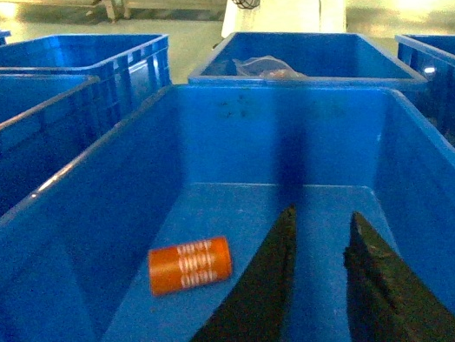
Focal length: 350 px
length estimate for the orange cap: 8.2 centimetres
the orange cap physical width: 4.4 centimetres
